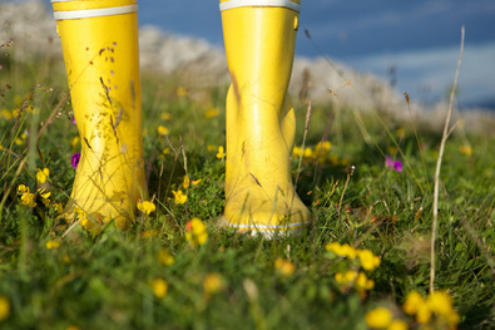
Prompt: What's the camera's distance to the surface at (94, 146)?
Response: about 937 mm

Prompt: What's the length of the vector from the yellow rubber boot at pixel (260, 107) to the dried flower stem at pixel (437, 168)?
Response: about 251 mm

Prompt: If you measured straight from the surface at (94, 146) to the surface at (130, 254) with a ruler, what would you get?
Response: about 224 mm

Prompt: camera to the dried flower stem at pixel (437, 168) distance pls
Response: about 787 mm

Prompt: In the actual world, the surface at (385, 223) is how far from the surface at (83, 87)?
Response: about 455 mm

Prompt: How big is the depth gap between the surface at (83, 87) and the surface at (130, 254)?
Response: about 179 mm

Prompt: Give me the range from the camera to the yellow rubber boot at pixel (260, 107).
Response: about 936 mm

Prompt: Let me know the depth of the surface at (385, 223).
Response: about 991 mm

